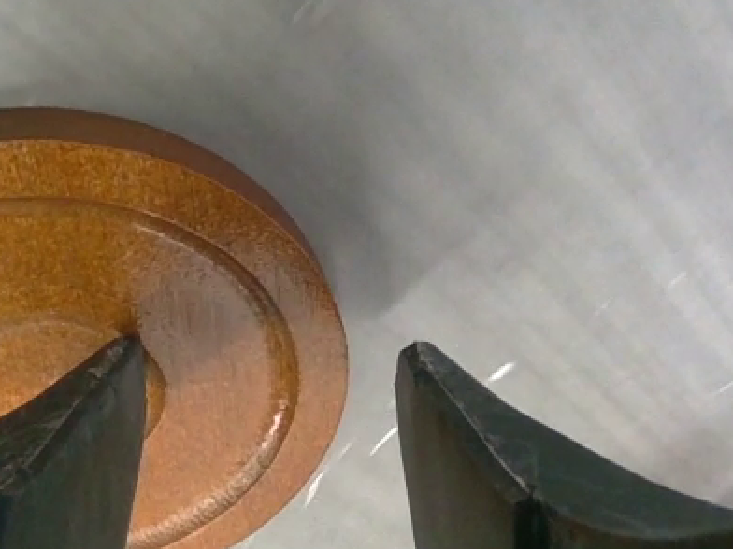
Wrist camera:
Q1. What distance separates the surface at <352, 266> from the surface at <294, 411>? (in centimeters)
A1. I'd say 3.1 centimeters.

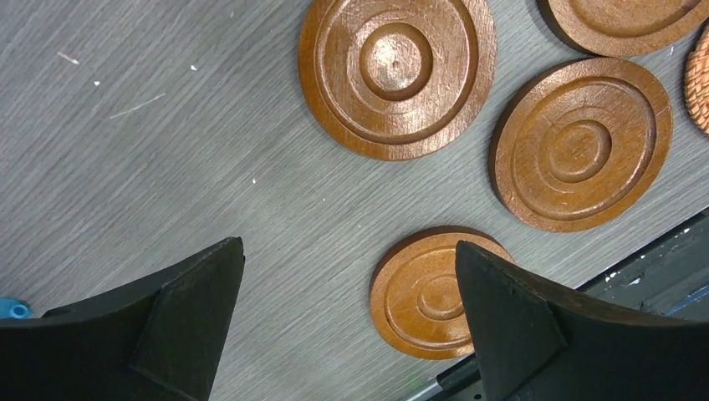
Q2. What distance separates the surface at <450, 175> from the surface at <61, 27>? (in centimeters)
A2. I'd say 23.6 centimeters.

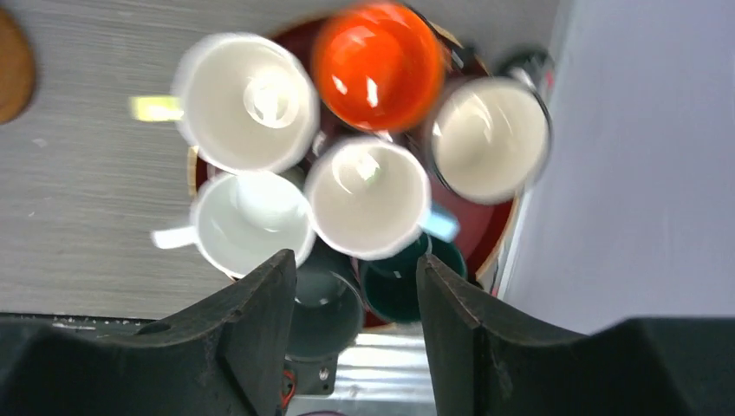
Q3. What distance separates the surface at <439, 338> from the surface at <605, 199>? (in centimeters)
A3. I'd say 31.4 centimeters.

